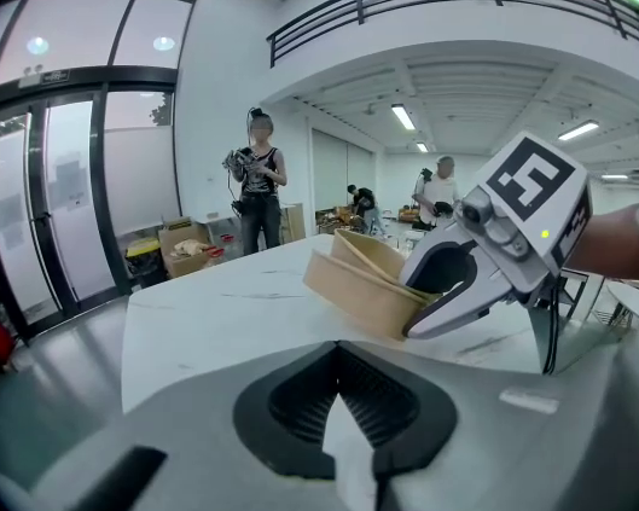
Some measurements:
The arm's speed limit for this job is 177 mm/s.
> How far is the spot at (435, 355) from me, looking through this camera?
0.6 feet
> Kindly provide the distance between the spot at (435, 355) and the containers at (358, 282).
0.5 feet
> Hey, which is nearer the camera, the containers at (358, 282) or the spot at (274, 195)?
The containers at (358, 282)
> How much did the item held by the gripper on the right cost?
Can't tell from the photo
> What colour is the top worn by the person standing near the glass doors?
Black
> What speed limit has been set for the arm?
177 mm/s
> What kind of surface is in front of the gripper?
A white tabletop with faint grey veins
